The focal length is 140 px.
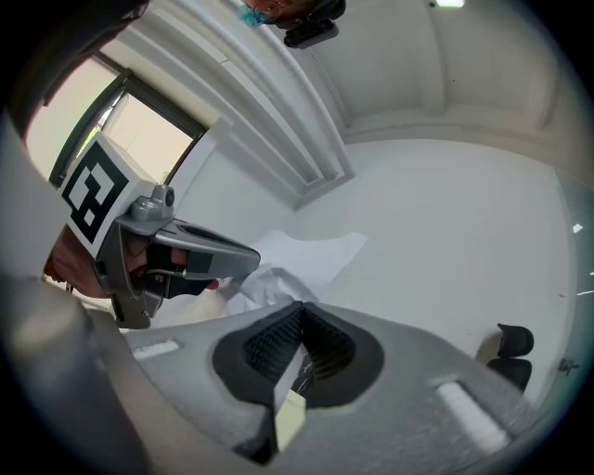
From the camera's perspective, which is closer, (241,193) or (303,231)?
(241,193)

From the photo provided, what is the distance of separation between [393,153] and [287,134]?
0.940 m

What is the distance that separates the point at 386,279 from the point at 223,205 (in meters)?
1.228

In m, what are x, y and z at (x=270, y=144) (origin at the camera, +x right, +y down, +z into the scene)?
(-0.248, -0.821, 1.114)

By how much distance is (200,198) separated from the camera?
0.844 meters

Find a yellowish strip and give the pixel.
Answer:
[290, 418]

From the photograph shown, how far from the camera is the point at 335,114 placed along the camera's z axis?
144.7cm

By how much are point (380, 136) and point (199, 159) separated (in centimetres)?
160.8

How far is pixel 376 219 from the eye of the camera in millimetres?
917

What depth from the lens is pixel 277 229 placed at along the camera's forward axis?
1372mm

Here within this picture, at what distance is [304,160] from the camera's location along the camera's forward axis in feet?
4.279

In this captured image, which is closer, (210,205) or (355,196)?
(210,205)

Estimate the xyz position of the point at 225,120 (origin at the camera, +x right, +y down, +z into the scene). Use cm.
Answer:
(-51.6, -82.7, 76.5)

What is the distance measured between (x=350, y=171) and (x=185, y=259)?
1330 mm

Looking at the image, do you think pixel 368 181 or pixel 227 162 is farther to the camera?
pixel 368 181

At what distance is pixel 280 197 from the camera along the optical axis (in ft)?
4.352

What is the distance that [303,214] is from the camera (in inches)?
54.19

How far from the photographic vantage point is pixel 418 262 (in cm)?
66.3
